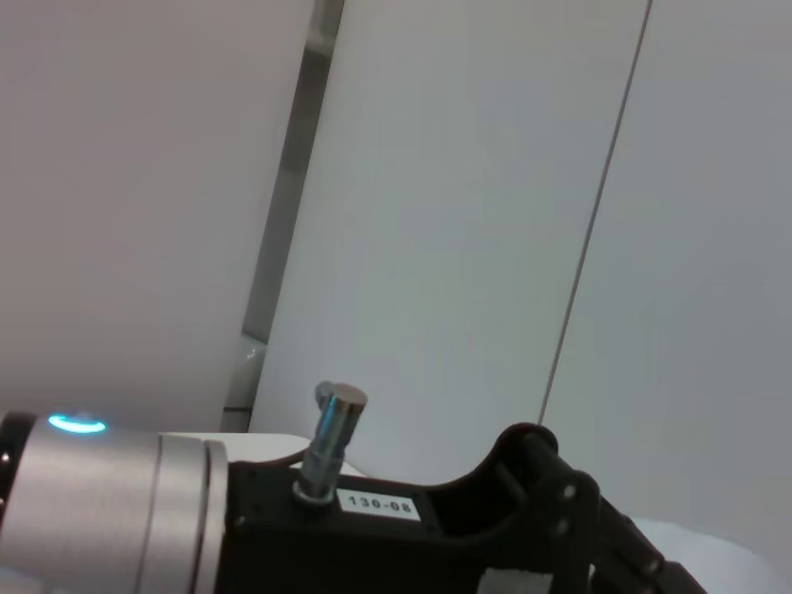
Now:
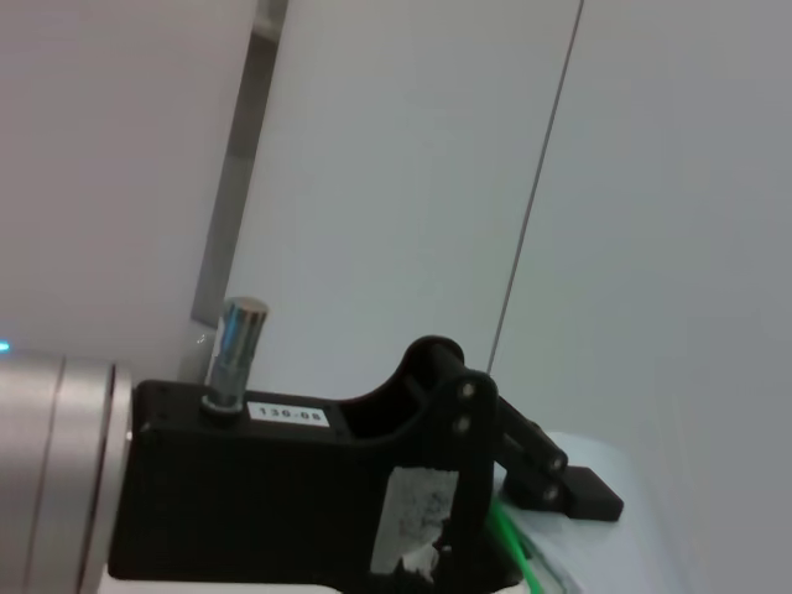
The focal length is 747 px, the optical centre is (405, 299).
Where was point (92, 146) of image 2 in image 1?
[150, 163]
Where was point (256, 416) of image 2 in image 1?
[347, 507]
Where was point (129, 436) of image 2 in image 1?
[225, 525]
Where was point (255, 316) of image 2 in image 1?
[353, 406]
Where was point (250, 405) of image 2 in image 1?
[340, 493]
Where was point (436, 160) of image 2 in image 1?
[490, 180]
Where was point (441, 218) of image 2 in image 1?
[494, 238]
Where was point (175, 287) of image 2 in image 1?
[226, 300]
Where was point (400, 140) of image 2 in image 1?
[453, 159]
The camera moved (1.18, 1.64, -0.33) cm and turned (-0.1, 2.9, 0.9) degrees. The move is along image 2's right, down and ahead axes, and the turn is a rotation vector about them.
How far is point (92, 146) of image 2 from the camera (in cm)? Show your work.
Same point in image 1: (150, 163)
Lens distortion: small
Corrected for the turn = (150, 163) rotated by (0.1, -2.9, -0.9) degrees = (105, 163)
Disparity in y = 163 - 146 = 17 px
Pixels from centre = 163 - 299 = -136 px
Depth = (focal length * move down - pixels from centre * move ahead) / disparity = (747 * 1.64 - (-136) * (-0.33)) / 17 = (1225.08 - 44.88) / 17 = 1180.2 / 17 = 69.4 cm
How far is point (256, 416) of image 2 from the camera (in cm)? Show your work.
Same point in image 1: (347, 507)
Lens distortion: small
Corrected for the turn = (347, 507) rotated by (0.1, -2.9, -0.9) degrees = (312, 508)
Disparity in y = 508 - 416 = 92 px
Pixels from centre = 508 - 299 = 209 px
Depth = (focal length * move down - pixels from centre * move ahead) / disparity = (747 * 1.64 - 209 * (-0.33)) / 92 = (1225.08 - (-68.97)) / 92 = 1294.05 / 92 = 14.1 cm
